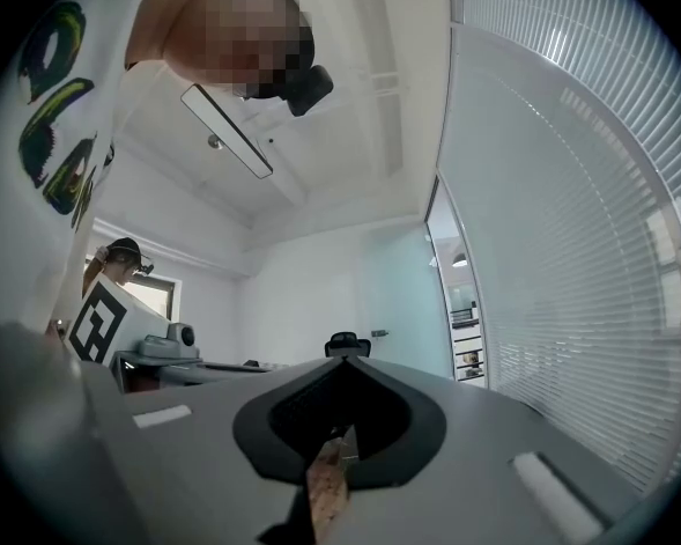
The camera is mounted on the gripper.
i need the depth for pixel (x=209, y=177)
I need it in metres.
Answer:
2.225 metres.
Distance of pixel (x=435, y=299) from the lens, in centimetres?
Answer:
196.4 centimetres.
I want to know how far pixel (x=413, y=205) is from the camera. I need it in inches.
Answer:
93.7 inches.
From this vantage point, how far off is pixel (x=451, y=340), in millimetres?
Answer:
1759 millimetres.
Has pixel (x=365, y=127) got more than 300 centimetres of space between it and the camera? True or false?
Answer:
False.
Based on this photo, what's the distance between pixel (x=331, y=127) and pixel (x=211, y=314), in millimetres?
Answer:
3210 millimetres.
